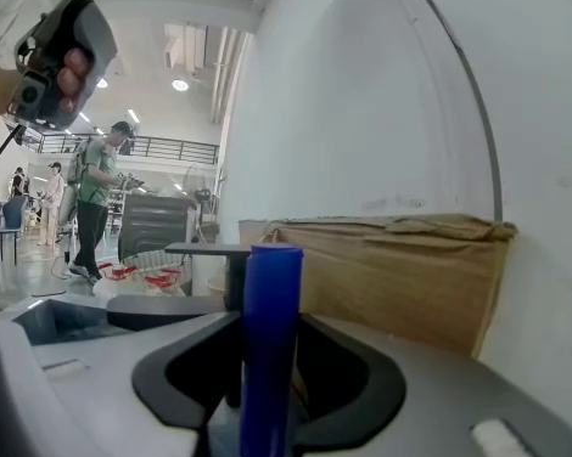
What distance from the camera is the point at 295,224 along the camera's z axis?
0.237 metres

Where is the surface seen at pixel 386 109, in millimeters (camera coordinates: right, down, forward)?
(107, -123, 161)

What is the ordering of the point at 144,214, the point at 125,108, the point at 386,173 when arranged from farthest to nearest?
the point at 125,108 > the point at 144,214 > the point at 386,173

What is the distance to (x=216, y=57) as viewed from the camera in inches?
156.86

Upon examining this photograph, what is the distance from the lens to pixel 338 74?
0.234 metres

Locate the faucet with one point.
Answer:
[235, 278]

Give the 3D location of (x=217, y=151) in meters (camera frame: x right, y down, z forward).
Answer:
(-2.637, -3.012, 6.492)

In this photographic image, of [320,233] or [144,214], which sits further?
[144,214]

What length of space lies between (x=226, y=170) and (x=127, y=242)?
1179mm

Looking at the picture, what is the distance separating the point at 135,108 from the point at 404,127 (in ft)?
27.831

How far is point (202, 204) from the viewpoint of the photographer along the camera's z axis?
2.252 m

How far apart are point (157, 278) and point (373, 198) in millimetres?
947

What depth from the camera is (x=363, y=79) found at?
0.188m

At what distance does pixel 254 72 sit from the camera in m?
0.990

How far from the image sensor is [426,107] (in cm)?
12.0

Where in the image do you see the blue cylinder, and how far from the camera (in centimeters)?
(272,344), 8.9 centimeters

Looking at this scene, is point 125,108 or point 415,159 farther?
point 125,108

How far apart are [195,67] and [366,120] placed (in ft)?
22.884

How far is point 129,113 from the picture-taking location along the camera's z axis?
4.719 metres
